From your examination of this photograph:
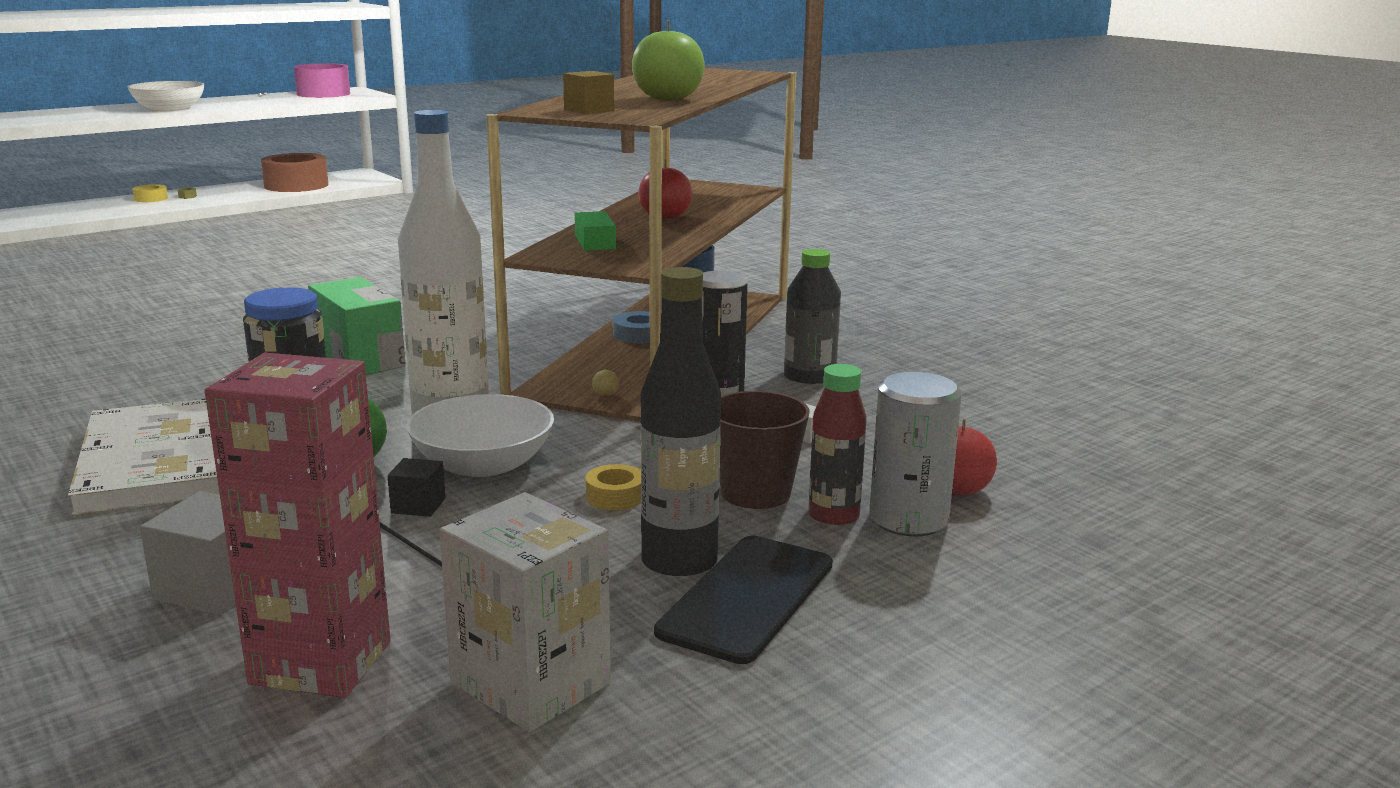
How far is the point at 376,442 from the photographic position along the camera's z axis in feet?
3.528

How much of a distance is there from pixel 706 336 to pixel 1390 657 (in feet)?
2.122

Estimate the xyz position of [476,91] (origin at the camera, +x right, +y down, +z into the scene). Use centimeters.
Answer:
(-63.6, -86.1, 343.3)

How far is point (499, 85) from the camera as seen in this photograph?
140.22 inches

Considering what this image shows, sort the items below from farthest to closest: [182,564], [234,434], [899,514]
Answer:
1. [899,514]
2. [182,564]
3. [234,434]

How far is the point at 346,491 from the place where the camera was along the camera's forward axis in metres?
0.747

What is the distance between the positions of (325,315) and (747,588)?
26.34 inches

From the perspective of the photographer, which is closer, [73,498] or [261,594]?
[261,594]

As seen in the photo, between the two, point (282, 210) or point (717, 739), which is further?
point (282, 210)

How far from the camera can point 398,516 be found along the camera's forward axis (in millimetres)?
1005

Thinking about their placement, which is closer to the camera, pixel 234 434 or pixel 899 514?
pixel 234 434

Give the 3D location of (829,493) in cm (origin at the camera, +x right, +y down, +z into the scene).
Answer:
(10.7, 8.2, 99.3)

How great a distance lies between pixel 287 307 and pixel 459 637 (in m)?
0.549

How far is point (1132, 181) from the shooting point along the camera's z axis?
2.363 metres

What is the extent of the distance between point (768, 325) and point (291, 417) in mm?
859

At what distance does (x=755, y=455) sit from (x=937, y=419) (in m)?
0.154

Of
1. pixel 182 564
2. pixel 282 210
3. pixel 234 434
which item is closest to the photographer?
pixel 234 434

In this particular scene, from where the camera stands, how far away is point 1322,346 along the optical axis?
1.448 meters

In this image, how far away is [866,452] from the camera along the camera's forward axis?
3.740 ft

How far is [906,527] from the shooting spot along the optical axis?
979 millimetres

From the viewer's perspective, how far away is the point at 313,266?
1.712 m

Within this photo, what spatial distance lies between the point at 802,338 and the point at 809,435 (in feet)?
0.549

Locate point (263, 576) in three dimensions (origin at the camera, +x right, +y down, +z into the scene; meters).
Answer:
(-0.271, 0.113, 0.749)
